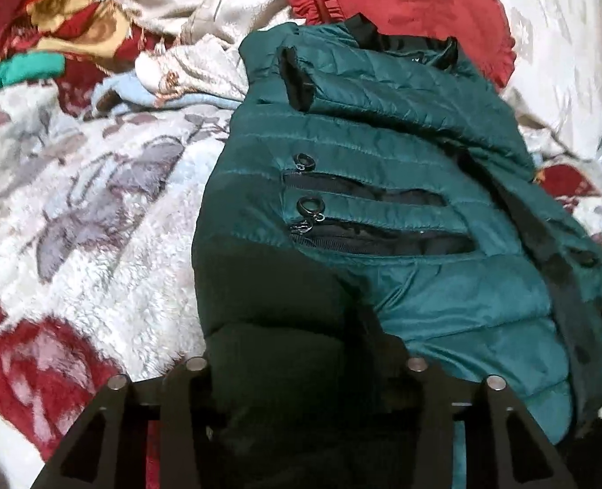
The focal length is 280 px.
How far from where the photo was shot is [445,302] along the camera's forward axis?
106 millimetres

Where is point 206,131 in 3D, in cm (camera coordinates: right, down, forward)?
(-8.6, -10.3, 22.5)

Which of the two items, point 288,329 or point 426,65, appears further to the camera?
point 426,65

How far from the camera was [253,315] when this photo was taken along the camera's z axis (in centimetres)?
8.6

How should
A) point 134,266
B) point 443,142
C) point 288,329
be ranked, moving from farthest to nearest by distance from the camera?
point 443,142
point 134,266
point 288,329

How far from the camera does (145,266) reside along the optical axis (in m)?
0.128

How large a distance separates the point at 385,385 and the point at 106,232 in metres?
0.148

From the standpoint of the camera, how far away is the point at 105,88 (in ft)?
0.860

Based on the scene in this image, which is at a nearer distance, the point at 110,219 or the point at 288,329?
the point at 288,329

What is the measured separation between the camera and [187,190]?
0.550 ft

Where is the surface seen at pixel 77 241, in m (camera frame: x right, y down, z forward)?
(-0.127, -0.003, 0.119)

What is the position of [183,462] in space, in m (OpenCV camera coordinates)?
(-0.025, 0.045, 0.040)

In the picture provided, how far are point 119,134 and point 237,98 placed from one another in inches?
5.43

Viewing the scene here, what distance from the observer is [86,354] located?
0.091 meters

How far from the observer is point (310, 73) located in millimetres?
204

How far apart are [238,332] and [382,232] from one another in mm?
83

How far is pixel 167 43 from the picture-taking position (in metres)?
0.340

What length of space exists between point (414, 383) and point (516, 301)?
0.291 ft

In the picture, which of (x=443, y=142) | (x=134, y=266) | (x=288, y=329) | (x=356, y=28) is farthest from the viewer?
(x=356, y=28)

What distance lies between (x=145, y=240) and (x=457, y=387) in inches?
6.18

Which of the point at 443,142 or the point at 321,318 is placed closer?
the point at 321,318

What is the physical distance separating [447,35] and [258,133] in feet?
1.279

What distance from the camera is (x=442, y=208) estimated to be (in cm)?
15.0
